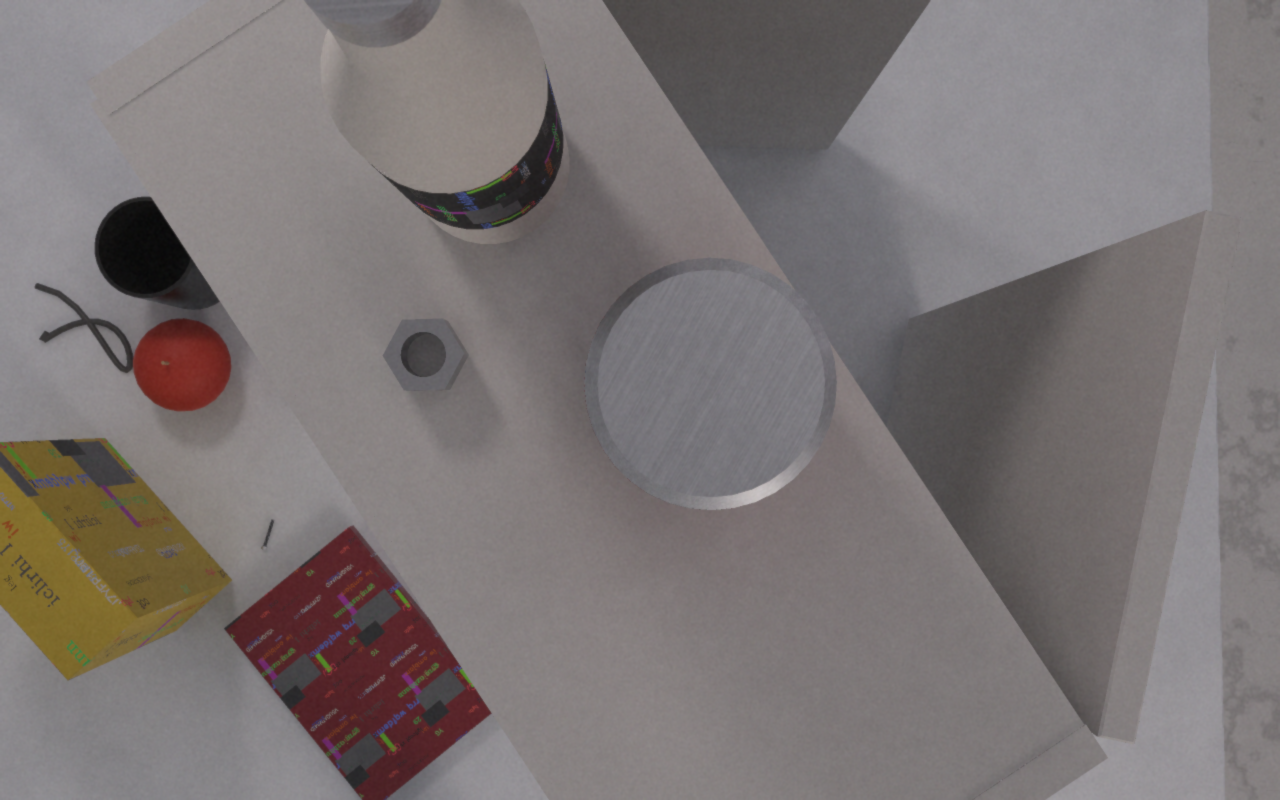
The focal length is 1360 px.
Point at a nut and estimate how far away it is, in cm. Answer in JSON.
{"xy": [402, 346], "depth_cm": 49.1}
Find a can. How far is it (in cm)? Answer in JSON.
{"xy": [710, 383], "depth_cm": 39.4}
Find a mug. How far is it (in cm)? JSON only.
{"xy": [149, 257], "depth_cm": 106.8}
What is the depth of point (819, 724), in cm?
50.2
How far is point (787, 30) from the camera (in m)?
0.748
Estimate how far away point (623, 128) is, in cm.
50.5
